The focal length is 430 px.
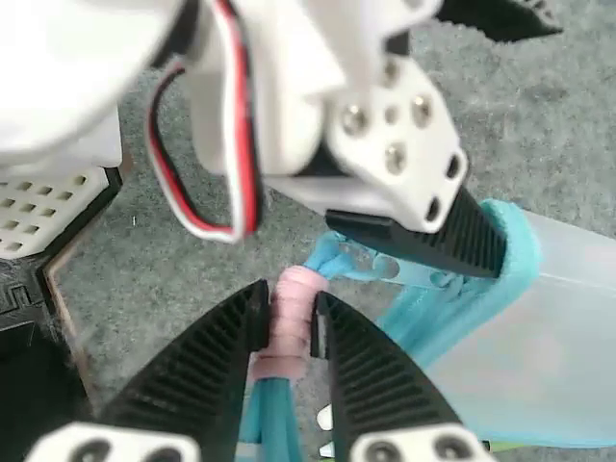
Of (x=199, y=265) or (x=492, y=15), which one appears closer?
(x=492, y=15)

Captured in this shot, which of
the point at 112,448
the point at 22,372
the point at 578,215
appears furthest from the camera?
the point at 578,215

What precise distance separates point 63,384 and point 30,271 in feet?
0.19

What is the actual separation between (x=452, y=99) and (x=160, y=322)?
0.20 metres

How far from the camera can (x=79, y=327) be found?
220 millimetres

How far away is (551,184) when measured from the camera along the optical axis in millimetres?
249

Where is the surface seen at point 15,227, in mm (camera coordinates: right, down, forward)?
(-133, -2, 192)

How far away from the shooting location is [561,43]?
9.53 inches

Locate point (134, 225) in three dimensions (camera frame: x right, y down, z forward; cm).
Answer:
(-9.3, -0.3, 22.0)

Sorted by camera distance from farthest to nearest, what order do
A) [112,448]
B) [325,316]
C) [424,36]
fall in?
[424,36] > [325,316] > [112,448]

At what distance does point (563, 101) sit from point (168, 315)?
0.25 metres

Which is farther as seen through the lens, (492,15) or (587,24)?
(587,24)

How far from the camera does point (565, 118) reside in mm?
247

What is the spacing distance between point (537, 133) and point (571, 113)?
0.077ft

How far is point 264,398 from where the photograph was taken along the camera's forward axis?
115mm

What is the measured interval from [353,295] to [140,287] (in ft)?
0.37

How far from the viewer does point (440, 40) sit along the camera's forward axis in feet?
0.76

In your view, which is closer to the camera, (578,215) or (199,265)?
(199,265)

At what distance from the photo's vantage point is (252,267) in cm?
23.1

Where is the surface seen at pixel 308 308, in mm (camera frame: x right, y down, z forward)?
(-3, 22, 124)

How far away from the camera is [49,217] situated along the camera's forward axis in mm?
199

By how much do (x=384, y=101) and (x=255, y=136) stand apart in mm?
20

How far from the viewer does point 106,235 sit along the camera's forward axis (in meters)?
0.22
